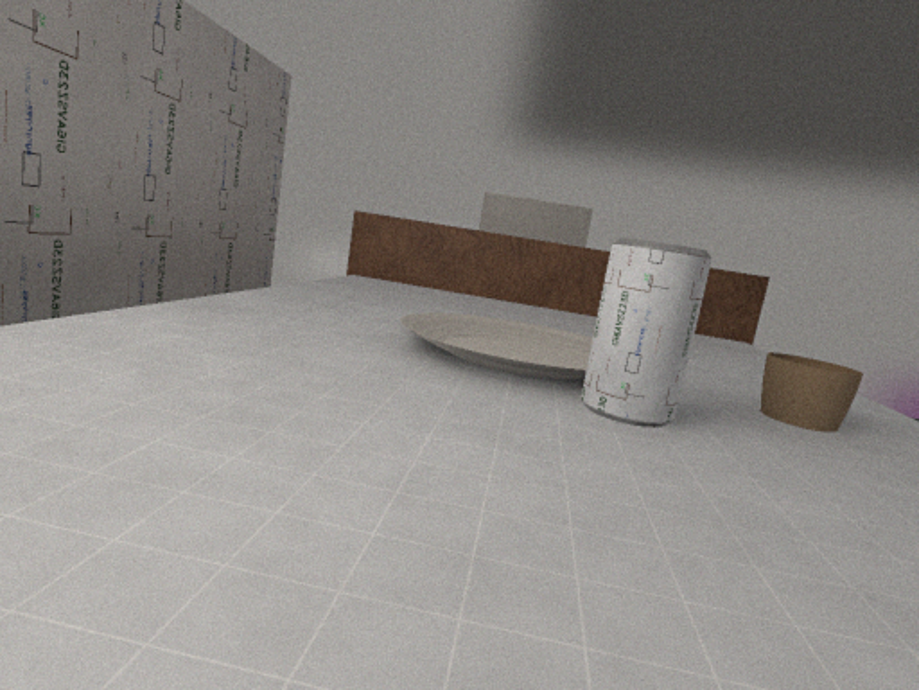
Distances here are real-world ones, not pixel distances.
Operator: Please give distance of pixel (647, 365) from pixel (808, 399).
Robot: roughly 17 cm
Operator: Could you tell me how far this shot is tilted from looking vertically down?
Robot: roughly 80 degrees
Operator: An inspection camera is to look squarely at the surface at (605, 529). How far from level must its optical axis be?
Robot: roughly 90 degrees
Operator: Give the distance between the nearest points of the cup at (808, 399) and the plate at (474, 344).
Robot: roughly 9 cm
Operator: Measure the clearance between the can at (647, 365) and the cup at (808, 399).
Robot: roughly 11 cm
